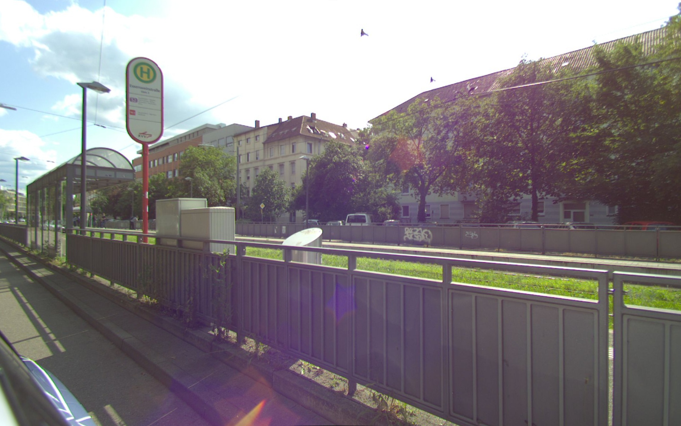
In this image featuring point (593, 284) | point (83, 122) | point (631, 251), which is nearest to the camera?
point (593, 284)

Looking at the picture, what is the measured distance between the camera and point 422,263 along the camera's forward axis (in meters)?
11.7

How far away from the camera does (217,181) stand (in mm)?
54386

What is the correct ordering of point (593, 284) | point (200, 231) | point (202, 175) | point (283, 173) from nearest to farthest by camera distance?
1. point (200, 231)
2. point (593, 284)
3. point (202, 175)
4. point (283, 173)

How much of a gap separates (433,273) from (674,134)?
57.4 feet

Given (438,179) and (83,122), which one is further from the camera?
(438,179)

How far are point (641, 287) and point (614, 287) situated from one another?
451 mm

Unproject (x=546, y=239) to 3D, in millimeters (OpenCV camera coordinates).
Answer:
(6935, 885, 11641)

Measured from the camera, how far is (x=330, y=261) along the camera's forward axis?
1152 centimetres

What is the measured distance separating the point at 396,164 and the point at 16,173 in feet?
77.8

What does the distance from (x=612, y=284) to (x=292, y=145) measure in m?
56.9

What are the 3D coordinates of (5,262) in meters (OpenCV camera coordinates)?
(-11.81, 1.76, 12.66)

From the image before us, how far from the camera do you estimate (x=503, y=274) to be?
8.91 meters

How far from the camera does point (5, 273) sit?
9.84 m

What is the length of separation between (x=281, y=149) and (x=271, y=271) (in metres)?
55.9

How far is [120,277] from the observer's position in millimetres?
5858

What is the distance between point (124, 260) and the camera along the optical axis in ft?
18.9

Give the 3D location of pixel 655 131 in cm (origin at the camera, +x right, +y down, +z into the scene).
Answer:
(1877, -459, 2072)

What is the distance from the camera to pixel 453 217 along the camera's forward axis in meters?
40.7

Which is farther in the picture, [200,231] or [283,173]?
[283,173]

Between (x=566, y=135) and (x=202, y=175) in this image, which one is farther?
(x=202, y=175)

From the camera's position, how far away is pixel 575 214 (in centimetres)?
3277

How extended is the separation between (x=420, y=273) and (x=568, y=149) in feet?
50.4
